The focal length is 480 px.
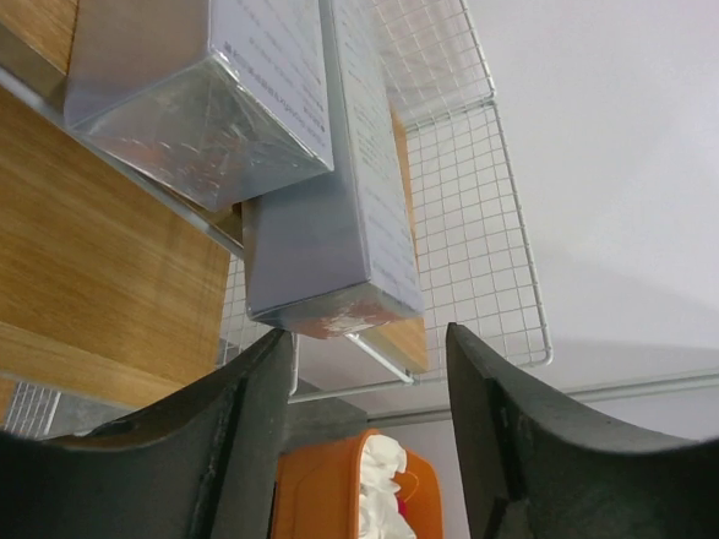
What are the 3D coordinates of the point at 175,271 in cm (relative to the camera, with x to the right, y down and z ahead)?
(-12.7, 0.1, 33.5)

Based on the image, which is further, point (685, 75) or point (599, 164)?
point (599, 164)

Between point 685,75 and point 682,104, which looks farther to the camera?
point 682,104

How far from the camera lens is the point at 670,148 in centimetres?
40.1

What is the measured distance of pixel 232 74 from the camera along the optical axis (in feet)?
0.282

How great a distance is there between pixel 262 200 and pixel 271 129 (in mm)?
30

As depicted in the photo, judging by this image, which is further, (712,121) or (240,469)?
(712,121)

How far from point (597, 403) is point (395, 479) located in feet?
1.461

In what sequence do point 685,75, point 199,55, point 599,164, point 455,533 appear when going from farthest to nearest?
point 455,533 → point 599,164 → point 685,75 → point 199,55

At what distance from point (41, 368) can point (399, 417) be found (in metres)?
0.968

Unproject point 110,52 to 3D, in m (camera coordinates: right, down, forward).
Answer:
(-0.047, -0.041, 0.092)

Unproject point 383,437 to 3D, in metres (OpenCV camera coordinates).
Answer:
(0.040, 0.272, 0.770)

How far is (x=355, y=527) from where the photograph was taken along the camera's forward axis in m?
0.638

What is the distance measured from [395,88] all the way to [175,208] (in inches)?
10.04

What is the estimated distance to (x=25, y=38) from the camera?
90 millimetres

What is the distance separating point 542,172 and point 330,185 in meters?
0.355

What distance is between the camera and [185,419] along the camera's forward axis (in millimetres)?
77

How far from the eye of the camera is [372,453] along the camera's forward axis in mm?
764

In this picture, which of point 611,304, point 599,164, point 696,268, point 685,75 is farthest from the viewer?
point 611,304

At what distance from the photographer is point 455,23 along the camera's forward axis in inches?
11.73

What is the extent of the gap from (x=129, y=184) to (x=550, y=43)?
0.294 meters

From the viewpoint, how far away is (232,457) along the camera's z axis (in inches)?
3.31

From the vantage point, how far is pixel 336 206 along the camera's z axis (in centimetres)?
11.8
